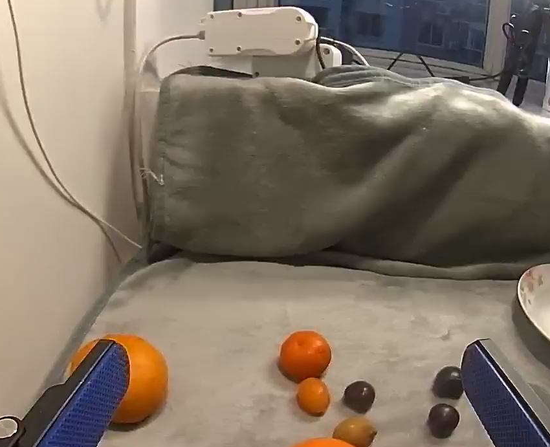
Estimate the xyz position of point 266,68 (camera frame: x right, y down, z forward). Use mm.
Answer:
(-10, -169, 411)

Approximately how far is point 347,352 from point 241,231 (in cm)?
17.4

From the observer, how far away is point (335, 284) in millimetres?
409

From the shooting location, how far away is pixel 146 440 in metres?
0.238

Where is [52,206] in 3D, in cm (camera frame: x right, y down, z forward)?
(-18.7, -1.5, 29.8)

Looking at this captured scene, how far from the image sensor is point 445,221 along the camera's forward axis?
0.413m

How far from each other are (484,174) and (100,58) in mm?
410

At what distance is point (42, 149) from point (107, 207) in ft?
0.419

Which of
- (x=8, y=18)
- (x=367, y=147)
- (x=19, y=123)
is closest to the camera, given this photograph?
(x=8, y=18)

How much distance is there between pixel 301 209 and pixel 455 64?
3.037 feet

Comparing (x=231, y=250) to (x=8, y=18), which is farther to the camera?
(x=231, y=250)

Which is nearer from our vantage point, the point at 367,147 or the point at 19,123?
the point at 19,123

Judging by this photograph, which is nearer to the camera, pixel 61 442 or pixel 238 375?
pixel 61 442

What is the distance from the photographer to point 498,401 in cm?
8.0

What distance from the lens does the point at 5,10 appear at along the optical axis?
19.6 cm

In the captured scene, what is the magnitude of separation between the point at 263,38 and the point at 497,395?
1.245 ft

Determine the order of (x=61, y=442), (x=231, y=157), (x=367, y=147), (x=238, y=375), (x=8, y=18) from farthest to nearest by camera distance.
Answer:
(x=231, y=157)
(x=367, y=147)
(x=238, y=375)
(x=8, y=18)
(x=61, y=442)

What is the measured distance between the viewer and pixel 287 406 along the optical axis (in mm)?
275

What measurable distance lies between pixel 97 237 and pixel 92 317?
0.272 feet

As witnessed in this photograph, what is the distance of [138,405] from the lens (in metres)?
0.239

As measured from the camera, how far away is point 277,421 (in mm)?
262

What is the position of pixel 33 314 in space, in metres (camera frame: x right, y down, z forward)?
(-0.197, 0.073, 0.275)

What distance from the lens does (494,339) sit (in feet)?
1.090
